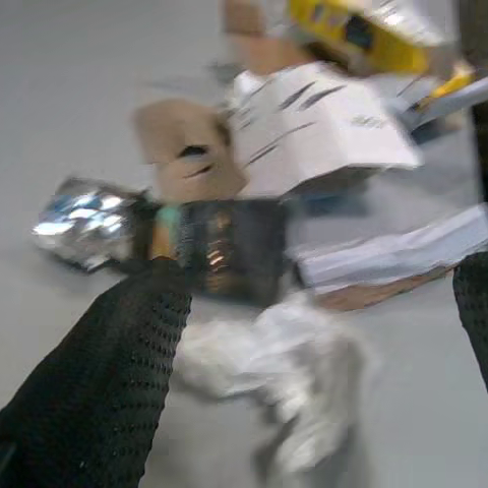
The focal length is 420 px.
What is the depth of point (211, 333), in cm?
17.7
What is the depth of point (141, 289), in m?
0.08
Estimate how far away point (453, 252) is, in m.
0.20
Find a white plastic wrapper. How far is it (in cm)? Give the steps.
Location: (295, 358)
Edges: (232, 321), (346, 431)
Apparent size = sqrt((346 - 232)^2 + (431 - 321)^2) = 158 px
True size: about 6.5 cm
Depth = focal length * true size / apparent size = 420 * 6.5 / 158 = 17.3 cm
